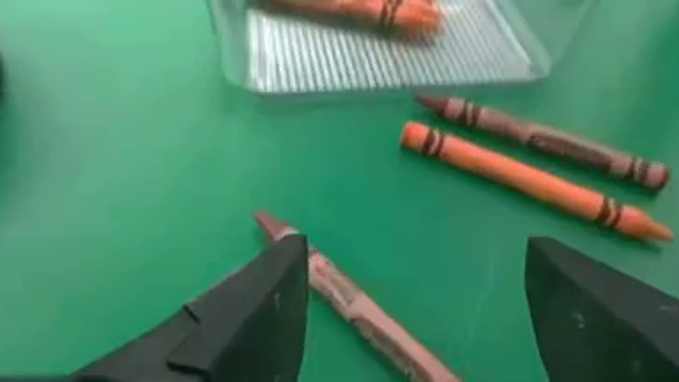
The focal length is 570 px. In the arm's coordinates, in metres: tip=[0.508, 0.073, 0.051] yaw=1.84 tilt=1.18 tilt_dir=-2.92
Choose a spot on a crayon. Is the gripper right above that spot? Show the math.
Crayon: pixel (389, 338)
Where the gripper would land: (384, 379)
Error right in the picture ~ 0.000 m
Error up in the picture ~ 0.008 m
Picture right, in the arm's axes = (cos(yaw), sin(yaw)) = (cos(1.84), sin(1.84)) = (-0.266, 0.964)
Picture up, in the arm's axes = (-sin(yaw), cos(yaw)) = (-0.964, -0.266)
Move = error right * picture right + error up * picture up = 0.000 * (-0.266, 0.964) + 0.008 * (-0.964, -0.266) = (-0.008, -0.002) m
Goal = tip + move = (0.508, 0.073) + (-0.008, -0.002) = (0.500, 0.071) m
Length of the move = sqrt((-0.008)**2 + (-0.002)**2) = 0.008 m
Lined up (within 0.02 m)? 0.008 < 0.02, so yes
